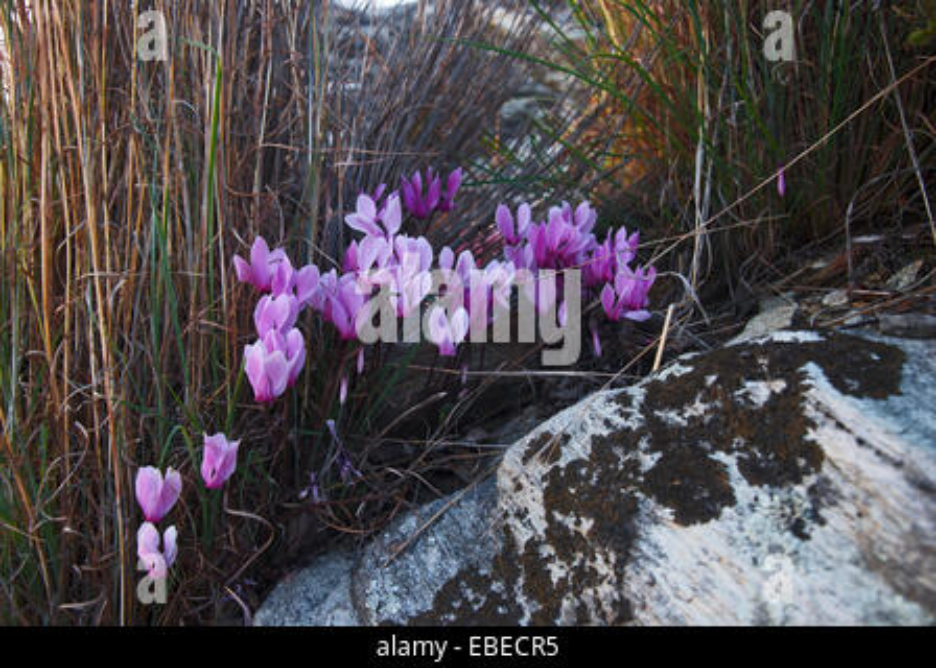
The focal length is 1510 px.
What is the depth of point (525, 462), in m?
0.581
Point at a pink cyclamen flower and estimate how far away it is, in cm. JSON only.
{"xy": [266, 370], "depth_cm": 55.3}
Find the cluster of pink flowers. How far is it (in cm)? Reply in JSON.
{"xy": [414, 274], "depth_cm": 59.0}
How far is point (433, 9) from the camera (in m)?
0.790
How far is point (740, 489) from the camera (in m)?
0.527
